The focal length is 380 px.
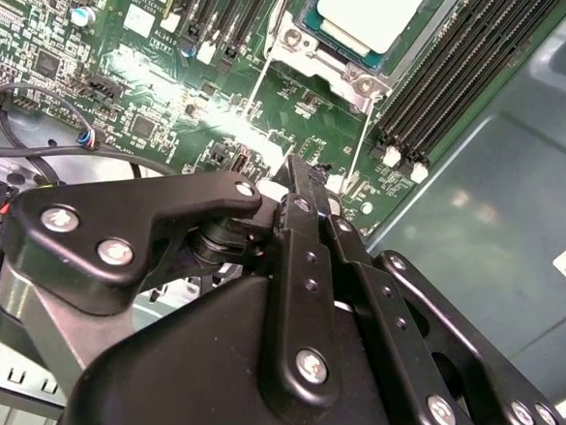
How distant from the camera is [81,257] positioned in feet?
0.207

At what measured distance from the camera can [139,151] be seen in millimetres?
228

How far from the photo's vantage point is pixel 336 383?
6.3 cm

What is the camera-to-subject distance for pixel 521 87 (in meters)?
0.202

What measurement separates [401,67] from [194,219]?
15.9 cm

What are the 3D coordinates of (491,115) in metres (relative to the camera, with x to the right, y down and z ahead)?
(0.116, -0.054, 0.213)

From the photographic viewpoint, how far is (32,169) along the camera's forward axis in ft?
0.817

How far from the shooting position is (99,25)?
7.50 inches

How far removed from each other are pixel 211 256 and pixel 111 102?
14.9 centimetres

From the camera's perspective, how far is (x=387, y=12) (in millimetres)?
183

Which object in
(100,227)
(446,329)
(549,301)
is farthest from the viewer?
(549,301)

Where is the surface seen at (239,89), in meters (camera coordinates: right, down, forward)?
(-0.024, -0.068, 0.210)

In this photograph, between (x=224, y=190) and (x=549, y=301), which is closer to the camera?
(x=224, y=190)

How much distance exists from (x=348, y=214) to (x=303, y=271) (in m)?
0.174

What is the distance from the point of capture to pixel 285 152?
0.231 metres

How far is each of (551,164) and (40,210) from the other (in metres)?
0.189

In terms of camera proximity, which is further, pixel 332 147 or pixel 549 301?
pixel 332 147

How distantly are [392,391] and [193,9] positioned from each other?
7.23 inches

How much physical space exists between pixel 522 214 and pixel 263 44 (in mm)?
148

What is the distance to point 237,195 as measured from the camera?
0.359ft

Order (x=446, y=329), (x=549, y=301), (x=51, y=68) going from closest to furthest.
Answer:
(x=446, y=329), (x=549, y=301), (x=51, y=68)

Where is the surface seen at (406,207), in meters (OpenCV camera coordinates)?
(0.079, -0.003, 0.246)

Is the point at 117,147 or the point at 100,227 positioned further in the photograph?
the point at 117,147
